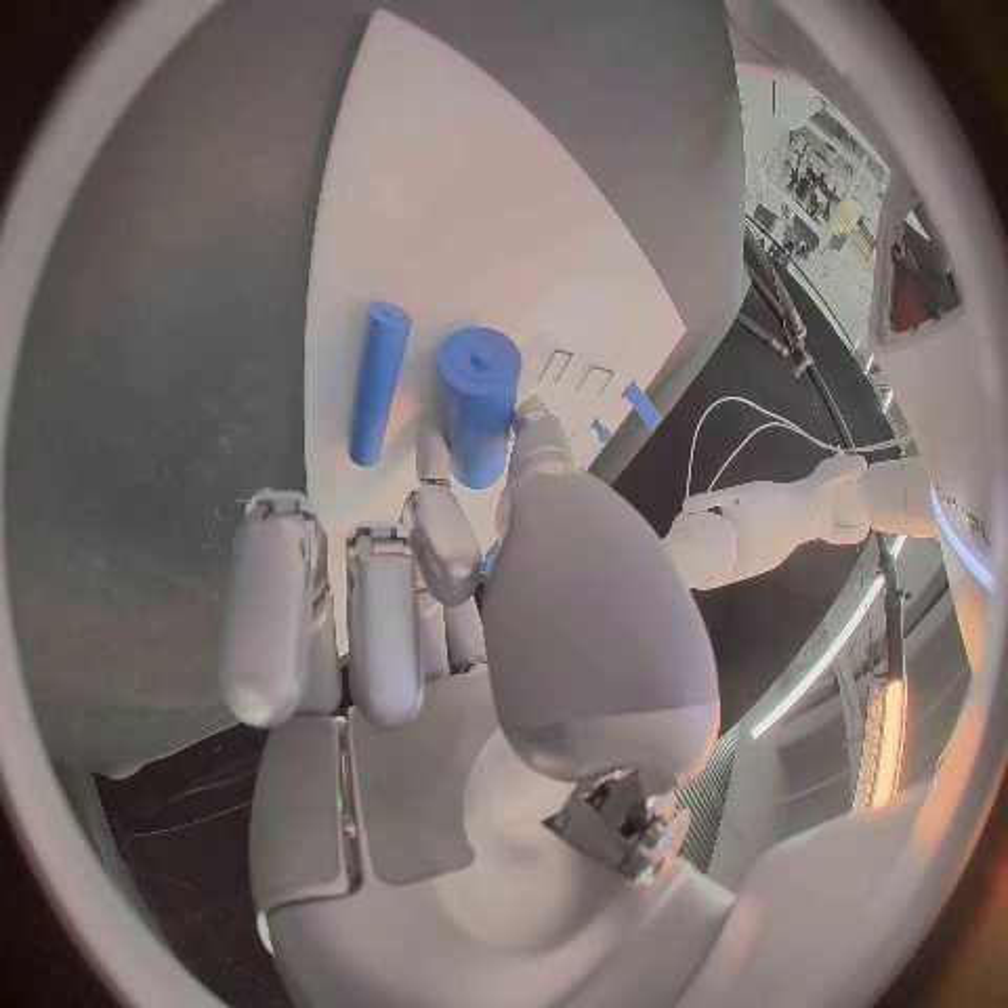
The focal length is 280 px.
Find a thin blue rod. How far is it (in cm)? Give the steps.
Pixel: (379, 379)
Opposite edges: (366, 464), (391, 304)
Size in the image = sqrt((391 - 366)^2 + (464 - 304)^2) = 162 px
True size ≈ 4.9 cm
Depth = focal length * true size / size in the image = 280 * 4.9 / 162 = 8.5 cm
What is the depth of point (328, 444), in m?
0.103
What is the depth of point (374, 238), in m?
0.065
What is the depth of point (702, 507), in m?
0.347
